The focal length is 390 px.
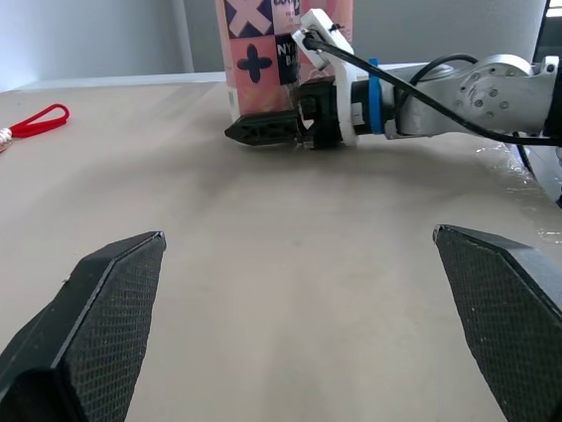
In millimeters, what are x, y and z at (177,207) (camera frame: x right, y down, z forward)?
(-83, -3, 310)

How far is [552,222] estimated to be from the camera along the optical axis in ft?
0.831

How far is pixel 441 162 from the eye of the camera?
34.3 cm

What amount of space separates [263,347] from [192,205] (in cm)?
15.7

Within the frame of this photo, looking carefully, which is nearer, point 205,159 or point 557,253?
point 557,253

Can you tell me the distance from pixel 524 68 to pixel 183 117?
0.393 meters

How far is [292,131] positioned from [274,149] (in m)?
0.044

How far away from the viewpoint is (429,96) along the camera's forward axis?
0.297m

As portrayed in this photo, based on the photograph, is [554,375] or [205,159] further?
[205,159]

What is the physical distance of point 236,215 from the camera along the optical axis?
0.954 feet

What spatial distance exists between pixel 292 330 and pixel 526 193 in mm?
212

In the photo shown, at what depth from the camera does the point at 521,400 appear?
70mm

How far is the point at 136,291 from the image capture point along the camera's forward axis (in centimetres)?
8.4

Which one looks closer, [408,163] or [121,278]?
[121,278]

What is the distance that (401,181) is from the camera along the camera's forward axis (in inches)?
12.51

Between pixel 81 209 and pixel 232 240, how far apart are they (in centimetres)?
14.1

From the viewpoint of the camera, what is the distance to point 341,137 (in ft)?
1.198

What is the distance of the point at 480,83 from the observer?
0.951 feet

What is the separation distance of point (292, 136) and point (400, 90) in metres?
0.103

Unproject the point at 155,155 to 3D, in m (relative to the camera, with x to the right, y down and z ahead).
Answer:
(-0.133, -0.059, 0.409)

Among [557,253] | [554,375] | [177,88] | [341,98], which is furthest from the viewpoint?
[177,88]

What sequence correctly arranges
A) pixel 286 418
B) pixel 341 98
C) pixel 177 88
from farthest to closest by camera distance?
pixel 177 88
pixel 341 98
pixel 286 418

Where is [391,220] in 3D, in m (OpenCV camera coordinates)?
(0.076, 0.007, 0.269)
